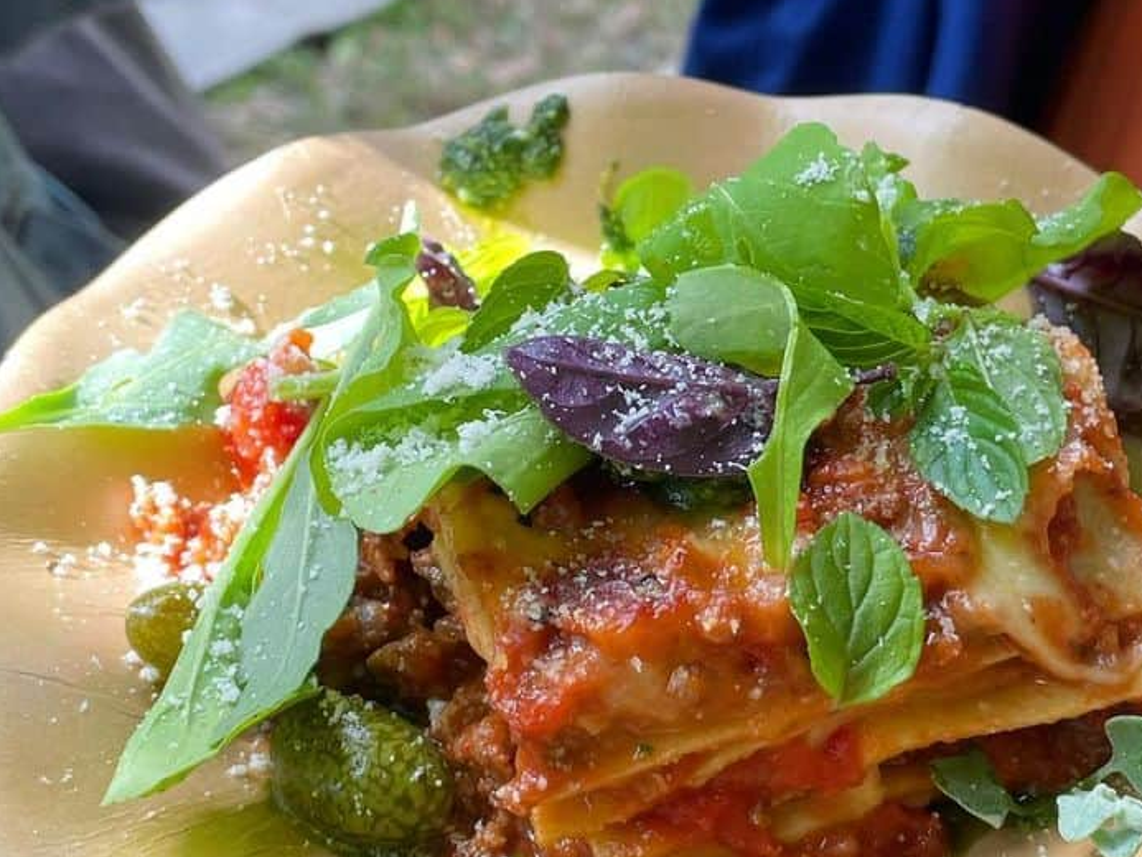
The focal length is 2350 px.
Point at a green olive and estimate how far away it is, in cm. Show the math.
Location: (358, 773)
Edges: (271, 727), (447, 818)
Size in the image = √((447 - 271)² + (818 - 727)²) = 198 px
Real size ≈ 2.8 cm
Distance from the camera = focal length × real size / size in the image = 2350 × 2.8 / 198 = 33.2 cm
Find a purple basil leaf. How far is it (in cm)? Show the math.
Location: (646, 406)
Edges: (505, 360), (768, 437)
Size in the image = √((768 - 505)² + (437 - 360)²) = 274 px
Real size ≈ 3.9 cm
Distance from the camera = focal length × real size / size in the image = 2350 × 3.9 / 274 = 33.4 cm
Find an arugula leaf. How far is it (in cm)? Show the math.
Location: (246, 635)
Edges: (147, 795), (310, 424)
Size in the image = √((310 - 147)² + (795 - 424)²) = 405 px
Real size ≈ 5.7 cm
Distance from the camera = focal length × real size / size in the image = 2350 × 5.7 / 405 = 33.1 cm
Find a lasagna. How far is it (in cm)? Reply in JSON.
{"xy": [722, 697], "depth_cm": 32.9}
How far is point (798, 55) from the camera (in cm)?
47.1
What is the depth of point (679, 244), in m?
0.35
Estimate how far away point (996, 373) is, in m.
0.34
